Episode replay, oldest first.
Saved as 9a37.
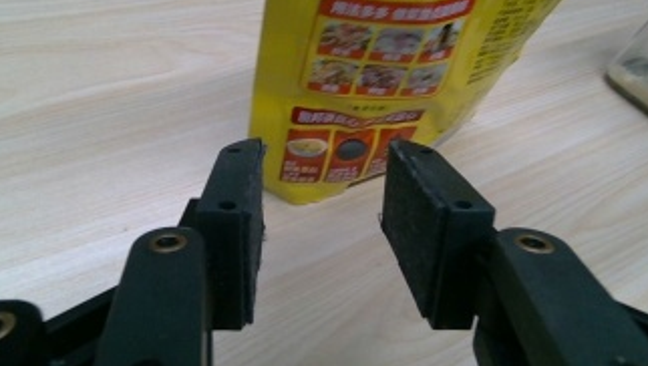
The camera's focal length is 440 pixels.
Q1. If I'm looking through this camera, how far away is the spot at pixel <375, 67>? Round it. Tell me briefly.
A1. 14 centimeters from the camera.

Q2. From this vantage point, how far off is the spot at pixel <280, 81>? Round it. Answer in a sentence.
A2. The spot at pixel <280, 81> sits about 14 centimeters away.

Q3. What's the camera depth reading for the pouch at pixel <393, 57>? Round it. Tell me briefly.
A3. Estimated at 14 centimeters.

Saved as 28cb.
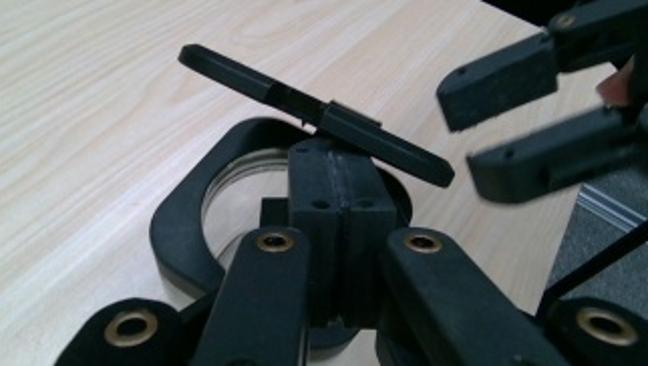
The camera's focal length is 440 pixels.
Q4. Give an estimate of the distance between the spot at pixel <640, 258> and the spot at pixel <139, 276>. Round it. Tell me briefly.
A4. roughly 126 centimeters

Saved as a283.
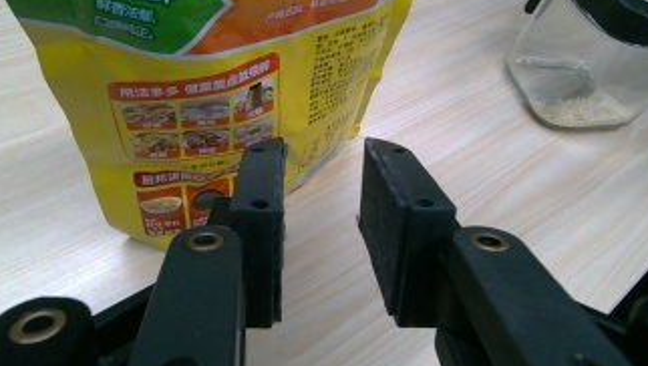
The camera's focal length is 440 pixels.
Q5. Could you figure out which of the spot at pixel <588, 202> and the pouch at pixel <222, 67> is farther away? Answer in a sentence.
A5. My answer is the spot at pixel <588, 202>.

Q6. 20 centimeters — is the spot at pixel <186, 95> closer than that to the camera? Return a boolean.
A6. true

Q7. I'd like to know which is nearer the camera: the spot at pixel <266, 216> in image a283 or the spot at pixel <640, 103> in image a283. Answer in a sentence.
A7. The spot at pixel <266, 216> in image a283 is closer to the camera.

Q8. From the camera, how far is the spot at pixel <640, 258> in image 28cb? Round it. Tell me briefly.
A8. Approximately 111 centimeters.

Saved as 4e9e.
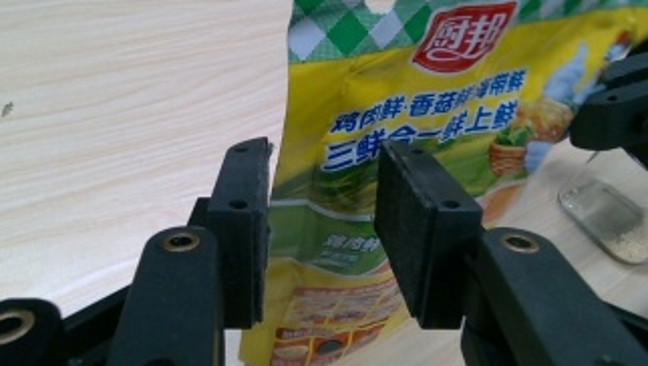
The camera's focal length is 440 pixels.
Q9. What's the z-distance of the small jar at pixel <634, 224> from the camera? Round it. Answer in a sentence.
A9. I'd say 34 centimeters.

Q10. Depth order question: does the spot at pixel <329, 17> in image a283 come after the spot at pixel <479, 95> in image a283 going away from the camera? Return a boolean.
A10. false

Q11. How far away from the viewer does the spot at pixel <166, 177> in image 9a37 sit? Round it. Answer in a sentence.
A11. It's roughly 18 centimeters from the lens.

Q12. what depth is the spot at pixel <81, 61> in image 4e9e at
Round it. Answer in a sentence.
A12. Its depth is about 34 centimeters.

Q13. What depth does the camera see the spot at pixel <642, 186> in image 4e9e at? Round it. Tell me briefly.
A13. About 38 centimeters.

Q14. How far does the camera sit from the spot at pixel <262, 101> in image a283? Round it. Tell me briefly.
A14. Around 14 centimeters.

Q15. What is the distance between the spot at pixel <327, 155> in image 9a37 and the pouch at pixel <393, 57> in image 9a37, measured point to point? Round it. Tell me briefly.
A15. Approximately 5 centimeters.

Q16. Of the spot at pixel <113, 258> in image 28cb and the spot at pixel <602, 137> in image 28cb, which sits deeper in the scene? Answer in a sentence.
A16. The spot at pixel <113, 258> in image 28cb is further.

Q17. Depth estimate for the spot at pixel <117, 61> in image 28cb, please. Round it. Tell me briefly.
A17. Roughly 29 centimeters from the viewpoint.

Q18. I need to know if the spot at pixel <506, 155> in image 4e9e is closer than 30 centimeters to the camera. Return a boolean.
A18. true

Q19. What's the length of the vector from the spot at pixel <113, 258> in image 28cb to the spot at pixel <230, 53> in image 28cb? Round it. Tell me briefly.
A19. Roughly 17 centimeters.

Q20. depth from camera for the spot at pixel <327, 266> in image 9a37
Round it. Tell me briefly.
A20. Somewhere near 18 centimeters.

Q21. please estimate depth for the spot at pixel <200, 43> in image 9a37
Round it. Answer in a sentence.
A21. It's roughly 24 centimeters from the lens.

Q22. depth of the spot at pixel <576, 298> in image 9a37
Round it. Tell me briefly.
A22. Somewhere near 6 centimeters.

